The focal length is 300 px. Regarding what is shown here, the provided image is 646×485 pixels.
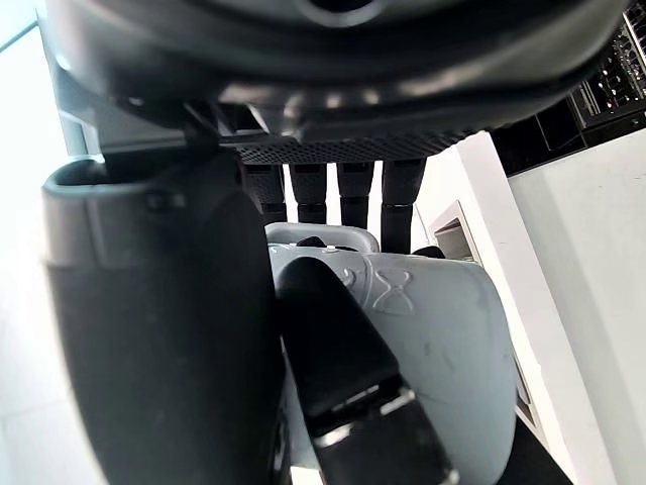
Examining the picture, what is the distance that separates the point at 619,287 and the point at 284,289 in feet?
1.433

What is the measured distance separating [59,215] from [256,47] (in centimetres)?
3.4

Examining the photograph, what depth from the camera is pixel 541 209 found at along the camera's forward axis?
0.363 meters

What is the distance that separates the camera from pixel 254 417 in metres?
0.056

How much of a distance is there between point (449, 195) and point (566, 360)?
0.225 m

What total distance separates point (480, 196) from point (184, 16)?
36.3cm

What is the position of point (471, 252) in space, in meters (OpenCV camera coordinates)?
(0.181, 0.006, 0.390)

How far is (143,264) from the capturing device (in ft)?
0.135

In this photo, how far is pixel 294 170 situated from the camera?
125 millimetres

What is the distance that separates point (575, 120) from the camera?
1.196 feet

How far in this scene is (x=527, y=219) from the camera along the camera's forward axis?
36.5 cm

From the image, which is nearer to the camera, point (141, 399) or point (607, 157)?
point (141, 399)

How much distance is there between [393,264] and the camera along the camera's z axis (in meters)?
0.083

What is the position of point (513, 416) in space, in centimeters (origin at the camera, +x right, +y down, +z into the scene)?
(4.0, 3.7, 6.7)

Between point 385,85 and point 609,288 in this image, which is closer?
point 385,85

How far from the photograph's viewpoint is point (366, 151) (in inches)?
3.32

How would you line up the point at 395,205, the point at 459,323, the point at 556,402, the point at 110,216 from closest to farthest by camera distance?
the point at 110,216 → the point at 459,323 → the point at 395,205 → the point at 556,402

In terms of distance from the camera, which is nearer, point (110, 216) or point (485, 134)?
point (110, 216)

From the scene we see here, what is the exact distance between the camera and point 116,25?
0.039 meters

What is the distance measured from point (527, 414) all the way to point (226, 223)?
46.4 cm

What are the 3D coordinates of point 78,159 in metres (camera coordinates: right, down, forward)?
(-0.039, -0.014, 0.046)

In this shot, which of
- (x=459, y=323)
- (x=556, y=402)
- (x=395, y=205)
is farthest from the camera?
(x=556, y=402)

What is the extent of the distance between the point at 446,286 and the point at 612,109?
1.486ft
